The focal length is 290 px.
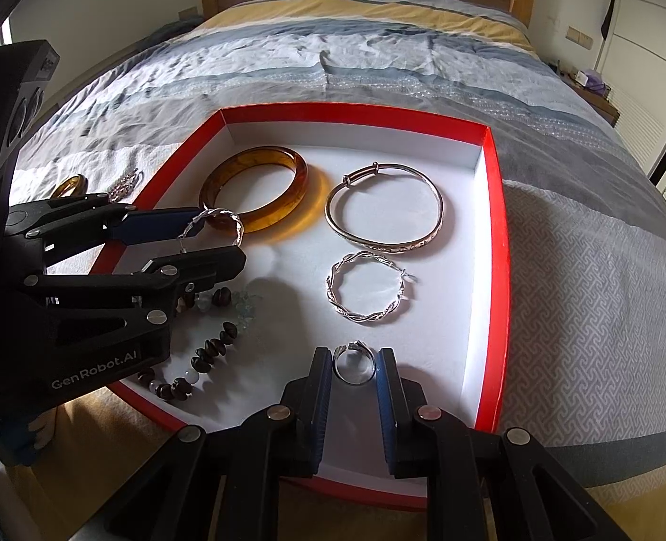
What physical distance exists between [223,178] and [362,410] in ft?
0.580

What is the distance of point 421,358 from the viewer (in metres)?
0.121

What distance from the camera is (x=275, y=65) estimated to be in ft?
1.303

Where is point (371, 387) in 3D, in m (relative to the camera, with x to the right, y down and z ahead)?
(0.016, 0.050, 0.117)

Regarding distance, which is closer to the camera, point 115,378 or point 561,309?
point 115,378

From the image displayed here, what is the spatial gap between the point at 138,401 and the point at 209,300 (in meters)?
0.065

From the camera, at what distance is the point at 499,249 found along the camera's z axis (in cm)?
11.2

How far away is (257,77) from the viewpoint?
0.354 meters

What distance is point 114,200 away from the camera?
209 millimetres

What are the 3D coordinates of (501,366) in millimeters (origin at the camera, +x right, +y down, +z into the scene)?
(56, 32, 82)

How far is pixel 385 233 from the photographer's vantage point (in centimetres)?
16.0

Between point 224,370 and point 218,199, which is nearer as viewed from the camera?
point 224,370

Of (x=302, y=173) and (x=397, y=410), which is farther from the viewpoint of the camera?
(x=302, y=173)

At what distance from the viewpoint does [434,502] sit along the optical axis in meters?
0.045

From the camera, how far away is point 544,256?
141mm

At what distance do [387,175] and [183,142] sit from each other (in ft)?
0.481

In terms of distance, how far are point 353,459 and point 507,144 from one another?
0.270 m
